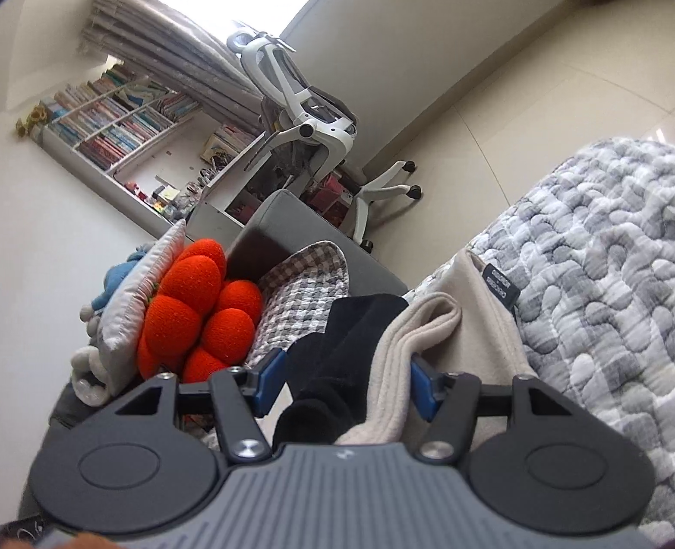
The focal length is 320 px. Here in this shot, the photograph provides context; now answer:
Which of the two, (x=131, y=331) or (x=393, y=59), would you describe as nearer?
(x=131, y=331)

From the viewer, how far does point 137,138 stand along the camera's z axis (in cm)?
144.5

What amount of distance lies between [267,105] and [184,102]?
1.03 m

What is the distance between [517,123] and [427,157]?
59.4 centimetres

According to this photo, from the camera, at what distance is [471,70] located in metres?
1.58

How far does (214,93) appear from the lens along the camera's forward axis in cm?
179.4

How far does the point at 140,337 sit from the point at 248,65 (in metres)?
1.08

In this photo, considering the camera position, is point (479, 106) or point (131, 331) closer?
point (131, 331)

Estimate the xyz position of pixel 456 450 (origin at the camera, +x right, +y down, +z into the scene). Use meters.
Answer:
(0.024, 0.036, 0.056)

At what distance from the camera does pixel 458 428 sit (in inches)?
2.47

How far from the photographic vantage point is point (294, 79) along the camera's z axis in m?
1.31

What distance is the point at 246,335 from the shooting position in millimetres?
644

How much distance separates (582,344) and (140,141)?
6.535ft

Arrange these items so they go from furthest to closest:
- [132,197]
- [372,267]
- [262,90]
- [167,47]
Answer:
[167,47] > [132,197] > [262,90] > [372,267]

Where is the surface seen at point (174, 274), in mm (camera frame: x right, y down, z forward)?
(-352, -1, 632)

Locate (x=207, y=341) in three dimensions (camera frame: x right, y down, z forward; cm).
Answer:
(-27.7, 14.2, 63.5)

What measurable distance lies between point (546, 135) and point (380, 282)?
2.590 ft

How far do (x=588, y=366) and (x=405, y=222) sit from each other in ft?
4.28

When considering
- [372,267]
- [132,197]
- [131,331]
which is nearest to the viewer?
[131,331]

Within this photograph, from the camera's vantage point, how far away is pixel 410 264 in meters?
1.16

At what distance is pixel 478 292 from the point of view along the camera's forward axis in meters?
0.14

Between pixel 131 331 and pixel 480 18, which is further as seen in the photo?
pixel 480 18

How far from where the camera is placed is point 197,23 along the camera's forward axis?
4.837 feet
